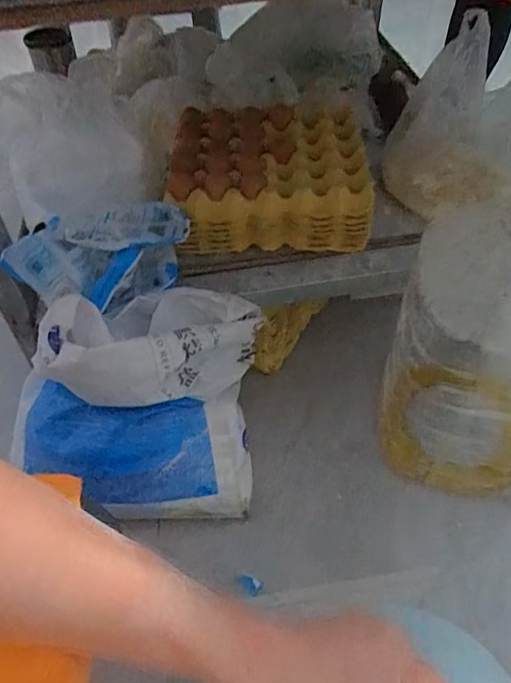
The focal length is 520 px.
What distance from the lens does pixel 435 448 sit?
728 mm

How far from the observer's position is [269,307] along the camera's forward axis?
80.9 centimetres

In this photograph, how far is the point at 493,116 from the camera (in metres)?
0.852

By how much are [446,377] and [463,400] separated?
0.037 meters

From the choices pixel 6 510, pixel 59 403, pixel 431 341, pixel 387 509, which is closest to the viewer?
pixel 6 510

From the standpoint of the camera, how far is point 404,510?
769 mm

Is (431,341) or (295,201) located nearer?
(431,341)

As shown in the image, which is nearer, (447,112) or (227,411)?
(227,411)

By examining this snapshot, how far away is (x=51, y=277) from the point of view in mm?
690

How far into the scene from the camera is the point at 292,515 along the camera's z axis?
0.792 m

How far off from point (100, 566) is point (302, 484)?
52.7 cm

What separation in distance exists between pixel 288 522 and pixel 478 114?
72.8cm

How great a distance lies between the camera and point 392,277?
81.5cm

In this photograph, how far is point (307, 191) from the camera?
0.733 metres

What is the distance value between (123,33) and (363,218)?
2.510 ft

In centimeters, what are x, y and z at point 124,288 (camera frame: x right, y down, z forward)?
(-18.2, -7.4, 72.2)

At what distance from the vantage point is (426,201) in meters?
0.858

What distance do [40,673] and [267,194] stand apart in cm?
60.2

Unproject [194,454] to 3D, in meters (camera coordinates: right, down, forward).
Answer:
(-0.084, 0.155, 0.713)

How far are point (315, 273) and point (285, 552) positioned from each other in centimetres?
41.3

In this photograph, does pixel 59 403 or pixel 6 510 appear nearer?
pixel 6 510

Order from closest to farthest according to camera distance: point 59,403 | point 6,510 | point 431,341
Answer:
point 6,510, point 431,341, point 59,403

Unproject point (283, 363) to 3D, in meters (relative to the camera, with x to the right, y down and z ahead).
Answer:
(0.054, 0.042, 0.995)
